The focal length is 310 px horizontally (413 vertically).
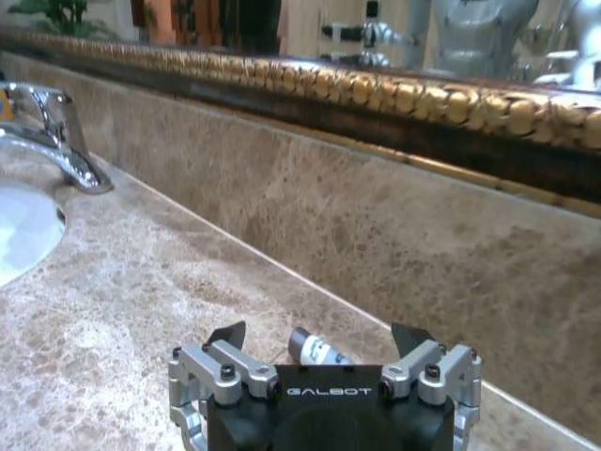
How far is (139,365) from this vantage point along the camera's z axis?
0.254 metres

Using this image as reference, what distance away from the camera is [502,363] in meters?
0.233

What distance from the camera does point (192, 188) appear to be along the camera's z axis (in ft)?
1.518

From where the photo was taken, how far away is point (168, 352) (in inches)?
10.48

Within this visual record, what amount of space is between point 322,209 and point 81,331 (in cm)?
24.4

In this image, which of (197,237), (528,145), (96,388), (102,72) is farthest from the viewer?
(102,72)

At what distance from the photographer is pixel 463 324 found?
247 mm

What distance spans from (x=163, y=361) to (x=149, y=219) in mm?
247

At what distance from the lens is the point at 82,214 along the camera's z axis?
1.510 ft

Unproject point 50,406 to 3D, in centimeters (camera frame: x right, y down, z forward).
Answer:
(-18.3, 9.5, 22.2)

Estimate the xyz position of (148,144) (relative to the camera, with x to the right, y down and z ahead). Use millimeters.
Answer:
(-264, -113, 526)

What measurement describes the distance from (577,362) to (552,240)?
6.4 centimetres

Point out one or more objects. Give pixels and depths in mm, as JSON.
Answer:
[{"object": "small tube", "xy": [318, 350], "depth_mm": 248}]

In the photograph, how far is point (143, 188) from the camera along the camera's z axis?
0.548 m

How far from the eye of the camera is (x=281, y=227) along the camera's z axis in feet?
1.184

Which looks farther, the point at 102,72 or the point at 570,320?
the point at 102,72

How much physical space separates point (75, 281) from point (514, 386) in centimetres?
42.7

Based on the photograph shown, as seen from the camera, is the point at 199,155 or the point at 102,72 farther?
the point at 102,72
